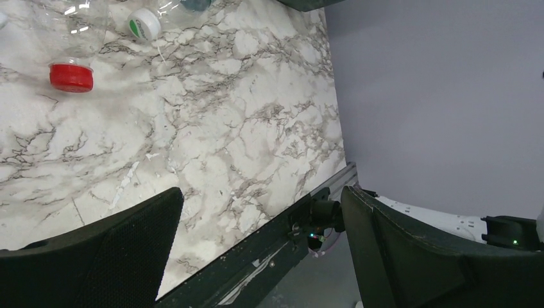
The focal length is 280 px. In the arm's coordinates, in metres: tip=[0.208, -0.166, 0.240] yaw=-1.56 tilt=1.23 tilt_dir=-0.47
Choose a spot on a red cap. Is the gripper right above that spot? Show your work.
Red cap: pixel (70, 76)
Going straight down, the gripper lands at: (86, 190)
Error right in the picture ≈ -0.035 m
Error up in the picture ≈ 0.100 m
Picture right, in the arm's axes = (cos(yaw), sin(yaw)) = (cos(-1.56), sin(-1.56)) = (0.011, -1.000)
Picture up, in the arm's axes = (-sin(yaw), cos(yaw)) = (1.000, 0.011)
Move = error right * picture right + error up * picture up = -0.035 * (0.011, -1.000) + 0.100 * (1.000, 0.011) = (0.100, 0.036) m
Goal = tip + move = (0.208, -0.166) + (0.100, 0.036) = (0.308, -0.130) m
Length of the move = sqrt(0.100^2 + 0.036^2) = 0.106 m
Lined up (within 0.02 m)? 0.106 >= 0.02, so no
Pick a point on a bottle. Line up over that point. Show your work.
Bottle: pixel (68, 20)
Going straight down, the gripper lands at: (86, 190)
Error right in the picture ≈ -0.029 m
Error up in the picture ≈ 0.171 m
Picture right, in the arm's axes = (cos(yaw), sin(yaw)) = (cos(-1.56), sin(-1.56)) = (0.011, -1.000)
Picture up, in the arm's axes = (-sin(yaw), cos(yaw)) = (1.000, 0.011)
Move = error right * picture right + error up * picture up = -0.029 * (0.011, -1.000) + 0.171 * (1.000, 0.011) = (0.171, 0.031) m
Goal = tip + move = (0.208, -0.166) + (0.171, 0.031) = (0.379, -0.135) m
Length of the move = sqrt(0.171^2 + 0.031^2) = 0.174 m
Lined up before the move (within 0.02 m)? 0.174 >= 0.02, so no
